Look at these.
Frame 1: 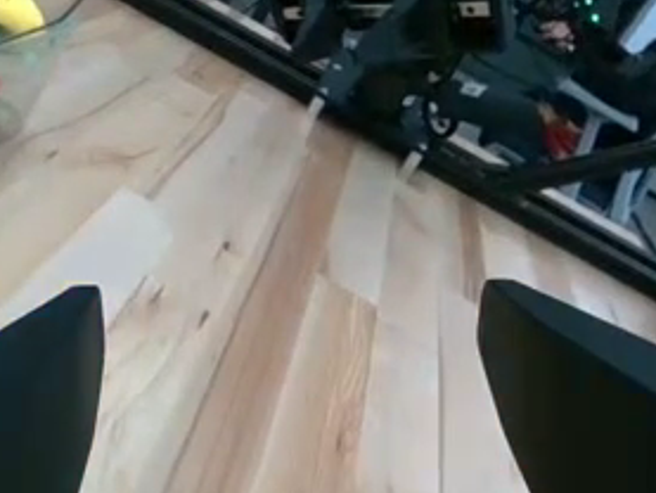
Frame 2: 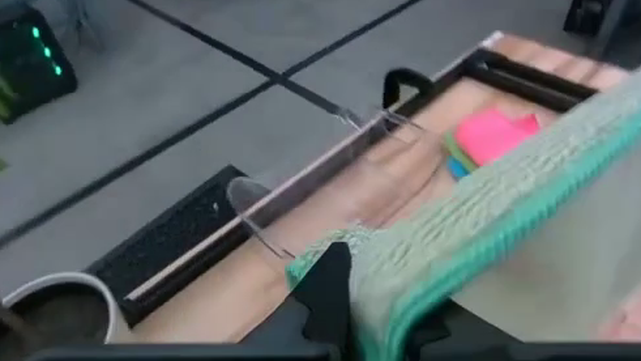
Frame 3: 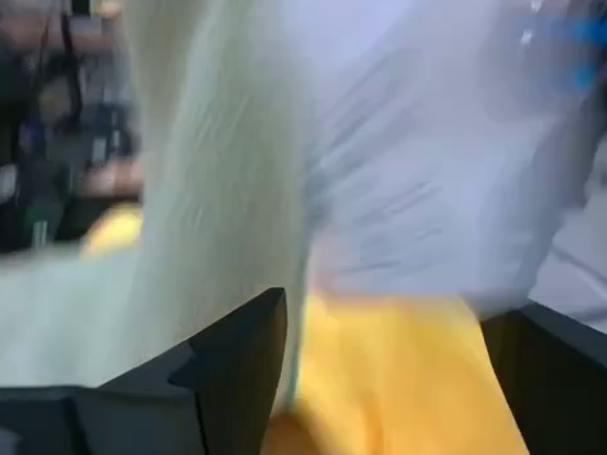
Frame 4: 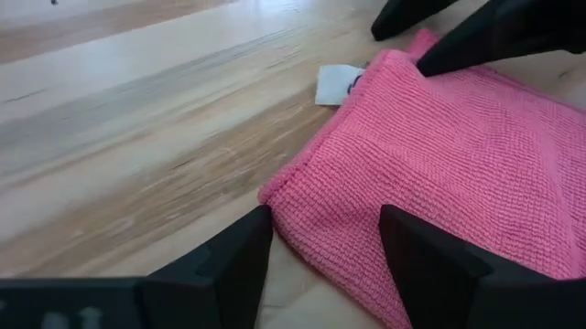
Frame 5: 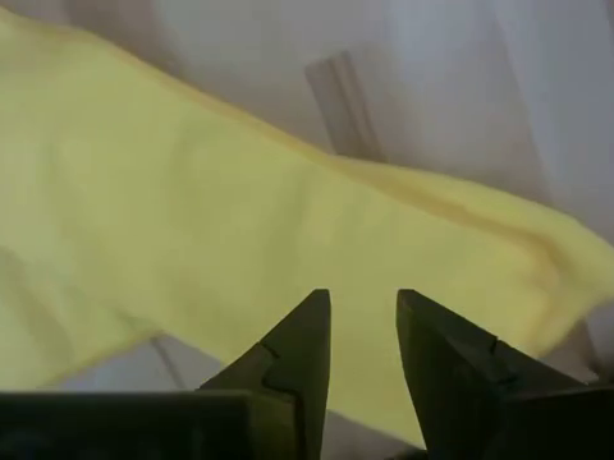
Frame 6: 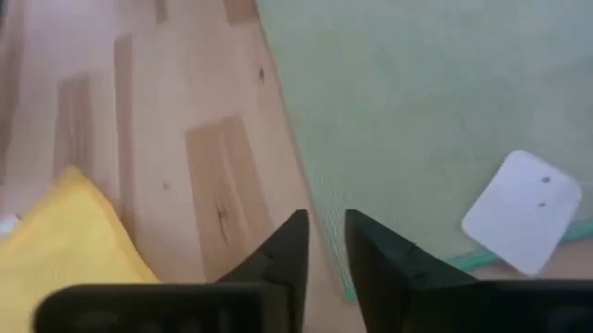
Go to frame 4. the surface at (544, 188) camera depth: 12.4cm
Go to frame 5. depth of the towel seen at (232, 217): 20.3cm
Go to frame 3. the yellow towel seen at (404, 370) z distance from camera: 26.6cm
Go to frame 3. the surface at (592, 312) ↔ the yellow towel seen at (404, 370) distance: 165.1cm
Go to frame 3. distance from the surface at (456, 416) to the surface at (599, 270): 195.2cm
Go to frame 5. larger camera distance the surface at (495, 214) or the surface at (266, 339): the surface at (495, 214)
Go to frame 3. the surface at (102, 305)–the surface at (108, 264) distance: 3.7cm
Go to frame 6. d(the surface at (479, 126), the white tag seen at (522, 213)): 5.1cm
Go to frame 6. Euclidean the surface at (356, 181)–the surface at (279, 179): 4.3cm
